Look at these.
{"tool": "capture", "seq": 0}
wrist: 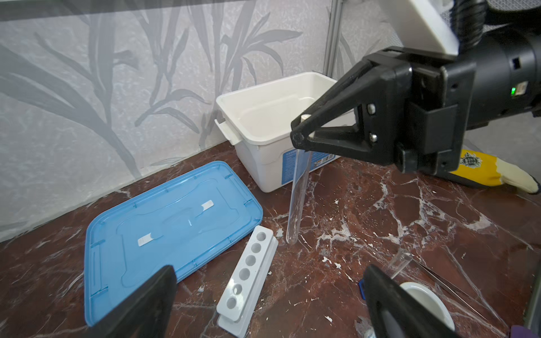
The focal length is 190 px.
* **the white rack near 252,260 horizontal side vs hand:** left
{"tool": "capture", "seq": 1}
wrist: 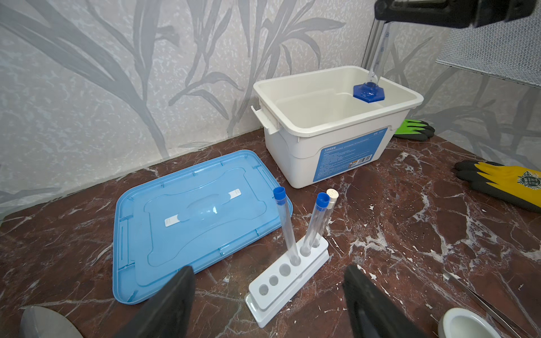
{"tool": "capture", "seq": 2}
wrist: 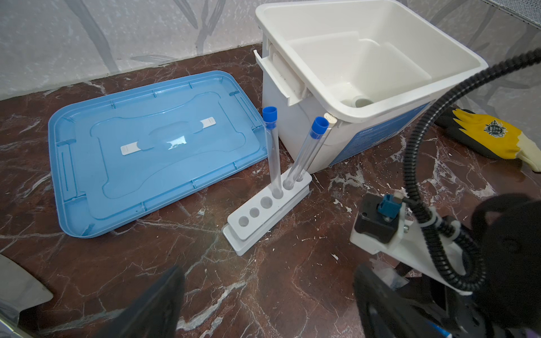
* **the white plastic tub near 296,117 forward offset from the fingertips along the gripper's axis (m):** 0.235
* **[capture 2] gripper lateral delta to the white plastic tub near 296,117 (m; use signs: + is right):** 0.045
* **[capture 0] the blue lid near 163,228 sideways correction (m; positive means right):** -0.229
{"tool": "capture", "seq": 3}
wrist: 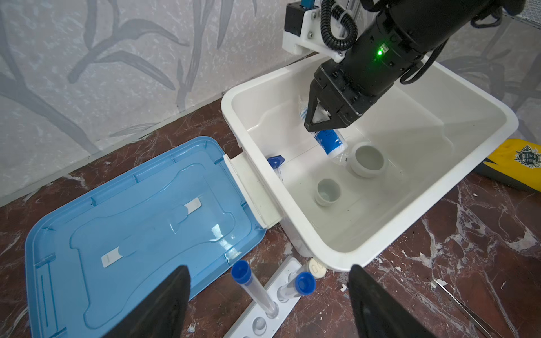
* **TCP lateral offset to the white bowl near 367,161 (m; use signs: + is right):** 0.199
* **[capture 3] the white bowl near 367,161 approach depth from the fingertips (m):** 0.280
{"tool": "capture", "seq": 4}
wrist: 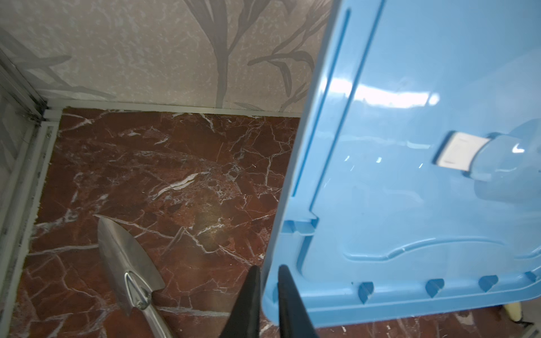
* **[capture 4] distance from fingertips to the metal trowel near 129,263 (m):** 0.332
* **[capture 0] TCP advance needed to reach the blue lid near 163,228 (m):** 0.259
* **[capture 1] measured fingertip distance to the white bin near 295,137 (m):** 0.274
